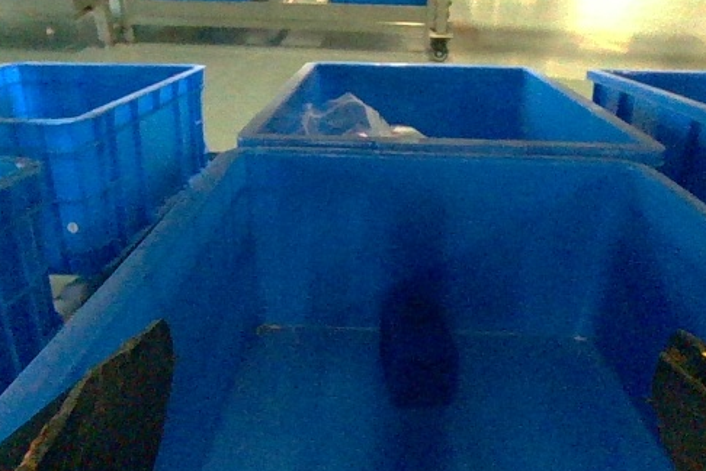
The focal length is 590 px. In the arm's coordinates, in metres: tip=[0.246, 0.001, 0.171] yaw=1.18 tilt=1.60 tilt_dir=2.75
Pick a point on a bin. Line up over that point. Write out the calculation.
Bin: pixel (249, 239)
Going straight down, the gripper lands: below the picture
Gap right in the picture ~ -0.098 m
Gap up in the picture ~ 0.332 m
Picture right, in the arm's axes = (cos(yaw), sin(yaw)) = (cos(1.18), sin(1.18)) = (0.381, 0.925)
Picture up, in the arm's axes = (-sin(yaw), cos(yaw)) = (-0.925, 0.381)
Move = gap right * picture right + gap up * picture up = -0.098 * (0.381, 0.925) + 0.332 * (-0.925, 0.381) = (-0.344, 0.036) m
New position = tip + move = (0.246, 0.001) + (-0.344, 0.036) = (-0.098, 0.037) m
Length of the move = sqrt((-0.344)**2 + 0.036**2) = 0.346 m
Lined up before moving (within 0.02 m)? 0.346 >= 0.02, so no
